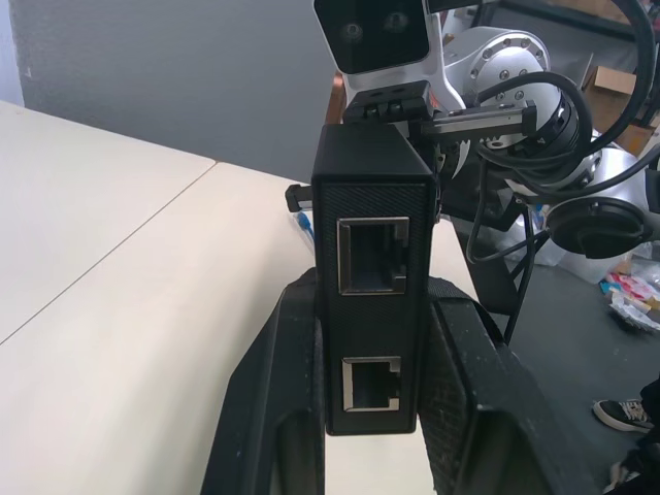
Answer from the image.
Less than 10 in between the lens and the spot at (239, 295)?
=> no
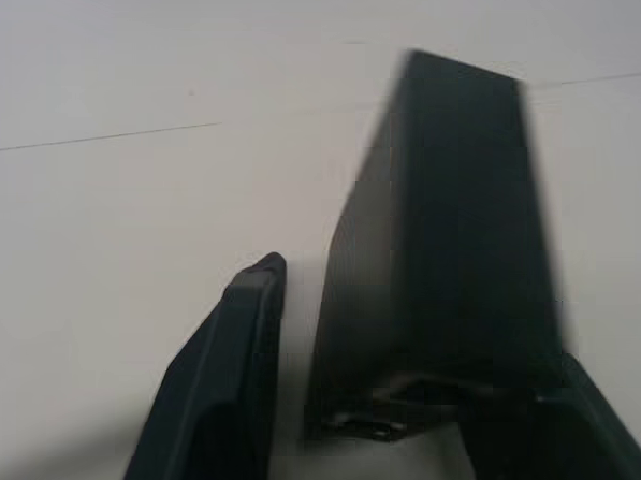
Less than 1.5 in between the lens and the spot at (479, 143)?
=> no
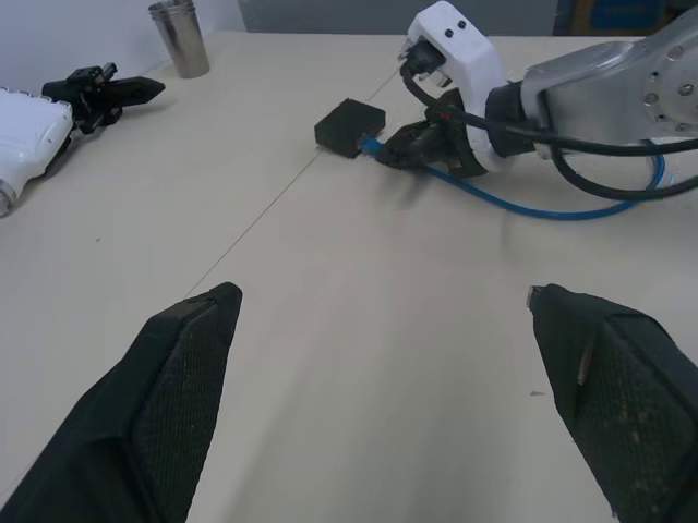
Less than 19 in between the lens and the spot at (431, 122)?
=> yes
